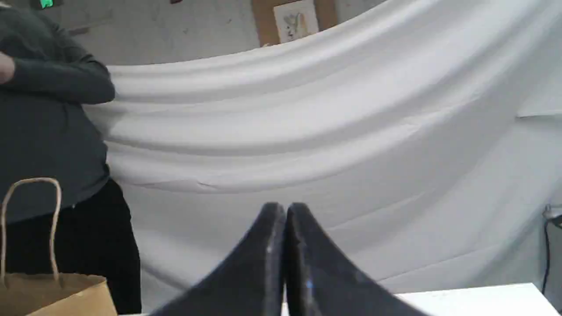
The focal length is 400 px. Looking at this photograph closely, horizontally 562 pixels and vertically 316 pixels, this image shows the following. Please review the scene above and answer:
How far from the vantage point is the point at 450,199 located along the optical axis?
1.094m

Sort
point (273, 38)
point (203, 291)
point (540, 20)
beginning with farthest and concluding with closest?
point (273, 38), point (540, 20), point (203, 291)

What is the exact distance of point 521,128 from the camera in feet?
3.437

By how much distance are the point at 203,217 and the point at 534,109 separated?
91.7 centimetres

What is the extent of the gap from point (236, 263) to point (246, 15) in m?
2.079

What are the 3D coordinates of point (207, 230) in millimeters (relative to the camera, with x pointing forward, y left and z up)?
(1115, 216, -265)

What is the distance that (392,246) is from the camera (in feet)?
3.696

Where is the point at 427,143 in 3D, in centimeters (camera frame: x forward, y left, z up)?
(102.9, -36.4, -2.0)

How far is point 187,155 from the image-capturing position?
108.6 cm

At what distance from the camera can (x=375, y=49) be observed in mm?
989

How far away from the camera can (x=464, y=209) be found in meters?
1.094

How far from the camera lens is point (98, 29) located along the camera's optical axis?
210.7 cm

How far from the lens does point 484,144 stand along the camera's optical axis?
3.466ft

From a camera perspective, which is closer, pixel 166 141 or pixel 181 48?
pixel 166 141

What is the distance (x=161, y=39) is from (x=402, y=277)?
1641mm

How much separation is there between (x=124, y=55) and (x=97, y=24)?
209mm

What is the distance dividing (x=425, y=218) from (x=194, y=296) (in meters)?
1.129

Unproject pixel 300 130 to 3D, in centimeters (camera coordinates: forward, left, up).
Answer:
(103.9, -3.8, 1.4)

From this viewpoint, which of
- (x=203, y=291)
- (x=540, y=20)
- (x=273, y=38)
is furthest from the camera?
(x=273, y=38)

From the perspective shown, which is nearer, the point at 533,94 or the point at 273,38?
the point at 533,94

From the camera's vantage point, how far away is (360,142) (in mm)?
1046

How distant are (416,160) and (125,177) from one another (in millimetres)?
781

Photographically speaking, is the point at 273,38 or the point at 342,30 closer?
the point at 342,30
